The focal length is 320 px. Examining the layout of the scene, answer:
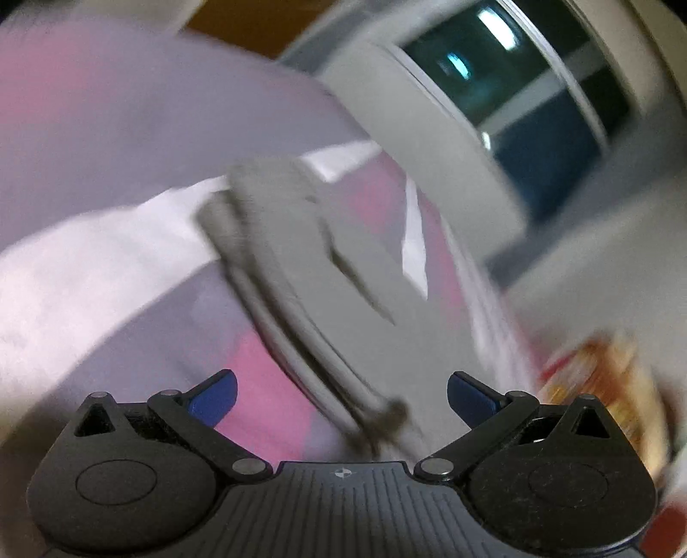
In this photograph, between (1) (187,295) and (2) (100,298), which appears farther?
(1) (187,295)

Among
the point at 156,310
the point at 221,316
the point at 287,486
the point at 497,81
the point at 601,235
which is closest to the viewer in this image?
the point at 287,486

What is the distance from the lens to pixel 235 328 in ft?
0.549

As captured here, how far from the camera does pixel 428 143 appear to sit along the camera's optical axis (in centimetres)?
172.0

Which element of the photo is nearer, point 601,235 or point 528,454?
point 528,454

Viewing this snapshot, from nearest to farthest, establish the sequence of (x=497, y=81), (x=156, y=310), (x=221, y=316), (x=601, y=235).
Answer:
1. (x=156, y=310)
2. (x=221, y=316)
3. (x=497, y=81)
4. (x=601, y=235)

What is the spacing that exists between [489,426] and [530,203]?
2.244 m

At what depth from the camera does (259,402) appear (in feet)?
0.497

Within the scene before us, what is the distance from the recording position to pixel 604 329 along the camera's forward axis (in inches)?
55.56

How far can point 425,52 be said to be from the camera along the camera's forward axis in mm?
1470

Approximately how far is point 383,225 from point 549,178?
1.967 m

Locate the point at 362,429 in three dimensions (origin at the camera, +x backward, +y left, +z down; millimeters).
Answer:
(-183, -10, 80)

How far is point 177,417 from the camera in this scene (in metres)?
0.075

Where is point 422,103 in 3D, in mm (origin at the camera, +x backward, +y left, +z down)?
(-1607, -448, -1148)

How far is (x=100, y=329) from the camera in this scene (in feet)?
0.338

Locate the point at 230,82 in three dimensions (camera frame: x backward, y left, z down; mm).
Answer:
(-350, 162, -299)

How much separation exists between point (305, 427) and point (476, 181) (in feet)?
6.581

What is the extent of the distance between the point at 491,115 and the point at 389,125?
2.208 feet

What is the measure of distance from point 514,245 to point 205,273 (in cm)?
213.4

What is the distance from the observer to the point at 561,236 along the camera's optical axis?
5.869 feet

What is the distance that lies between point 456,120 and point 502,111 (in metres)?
0.340

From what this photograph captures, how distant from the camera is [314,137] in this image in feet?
1.543

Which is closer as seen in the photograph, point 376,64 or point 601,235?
point 376,64
